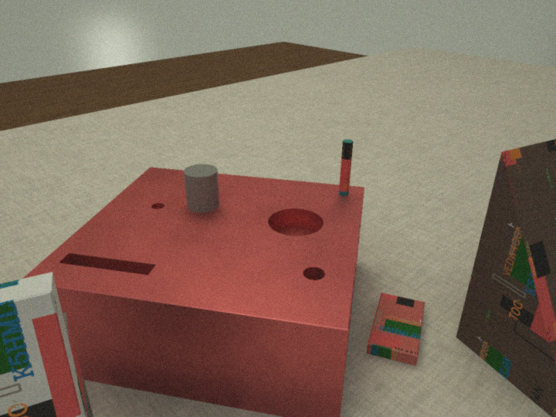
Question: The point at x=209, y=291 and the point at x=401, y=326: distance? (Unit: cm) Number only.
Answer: 13.3

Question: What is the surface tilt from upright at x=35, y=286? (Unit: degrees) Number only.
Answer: 74

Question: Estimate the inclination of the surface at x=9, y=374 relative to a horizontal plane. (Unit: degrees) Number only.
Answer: 74

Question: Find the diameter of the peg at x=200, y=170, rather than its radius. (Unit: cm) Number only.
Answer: 2.2

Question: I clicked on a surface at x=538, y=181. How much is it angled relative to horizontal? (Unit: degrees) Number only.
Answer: 58

